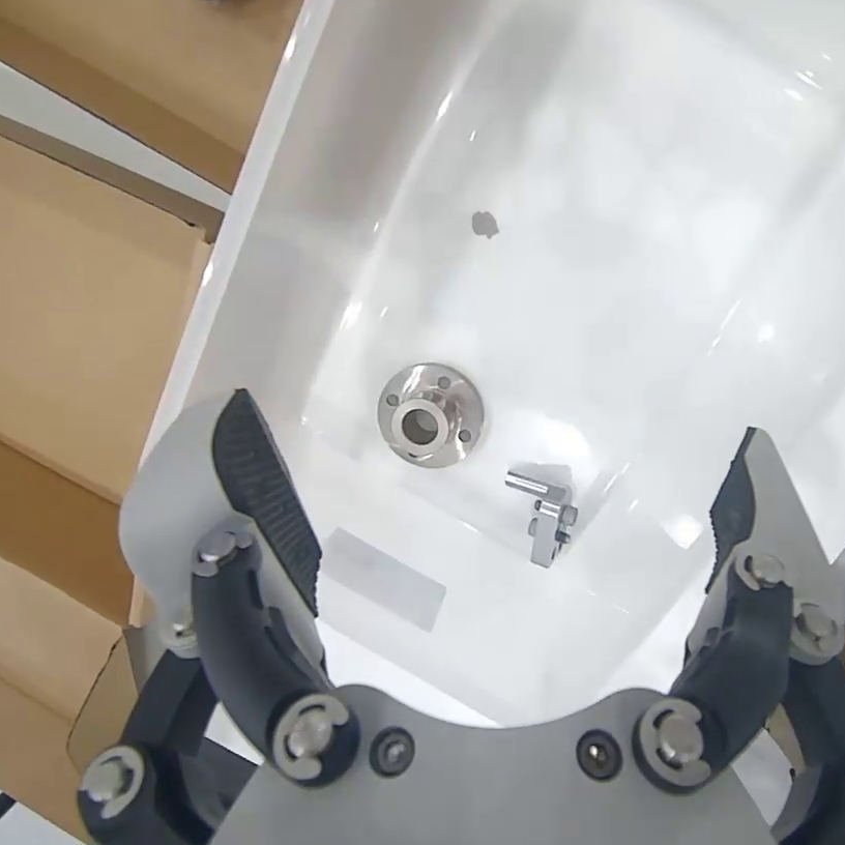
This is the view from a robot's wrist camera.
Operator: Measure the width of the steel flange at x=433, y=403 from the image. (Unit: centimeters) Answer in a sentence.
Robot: A grasp on the steel flange at x=433, y=403 requires a jaw opening of about 6 cm.
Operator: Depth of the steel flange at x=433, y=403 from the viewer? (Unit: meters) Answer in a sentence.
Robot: The distance between the lens and the steel flange at x=433, y=403 is 0.25 m.
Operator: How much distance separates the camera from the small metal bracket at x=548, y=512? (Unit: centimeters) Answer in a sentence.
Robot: The camera is separated from the small metal bracket at x=548, y=512 by 25 cm.
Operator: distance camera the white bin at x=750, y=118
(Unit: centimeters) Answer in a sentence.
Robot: From the lens, the white bin at x=750, y=118 is about 21 cm away.
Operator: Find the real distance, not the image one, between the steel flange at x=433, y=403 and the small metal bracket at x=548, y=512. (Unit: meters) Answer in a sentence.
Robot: The straight-line distance between the steel flange at x=433, y=403 and the small metal bracket at x=548, y=512 is 0.08 m.
